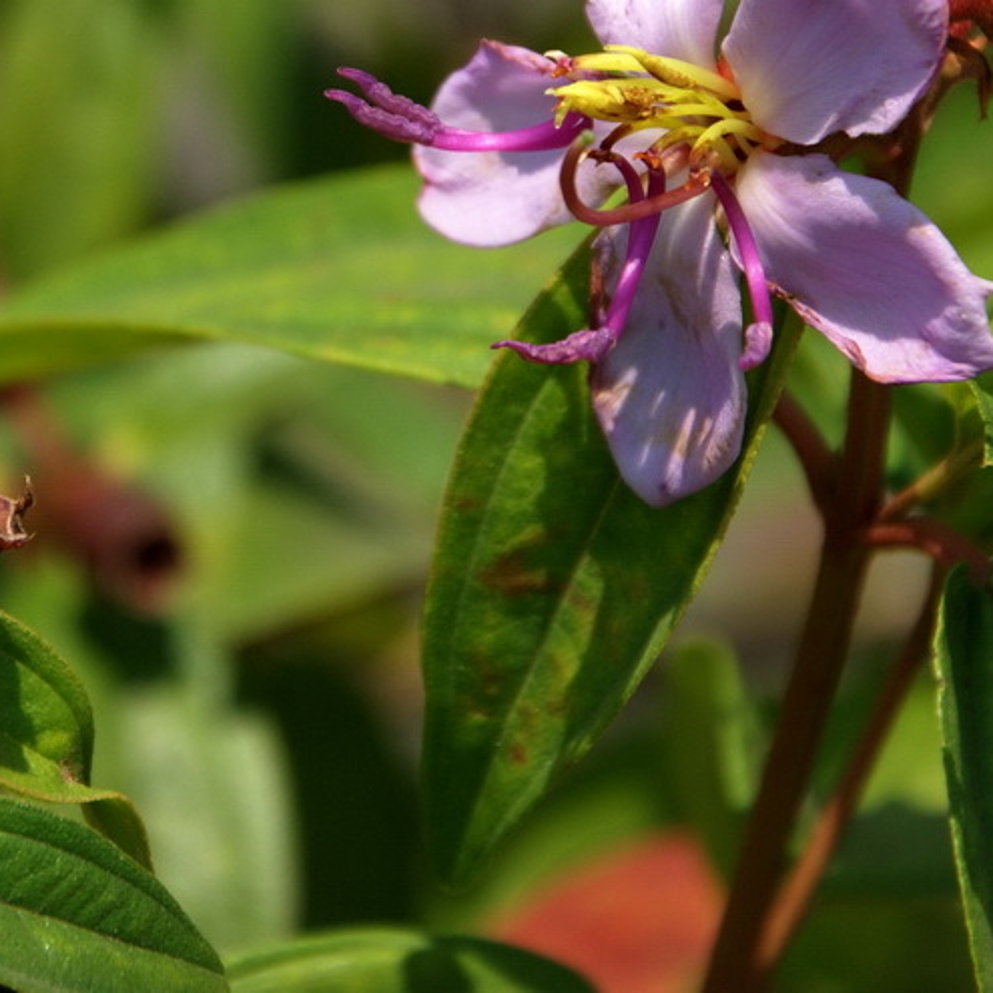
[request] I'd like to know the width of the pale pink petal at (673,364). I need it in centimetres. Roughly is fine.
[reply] 1
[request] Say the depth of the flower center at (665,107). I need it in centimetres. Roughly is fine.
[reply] 24
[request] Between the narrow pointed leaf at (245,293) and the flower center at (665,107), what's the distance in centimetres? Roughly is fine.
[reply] 6
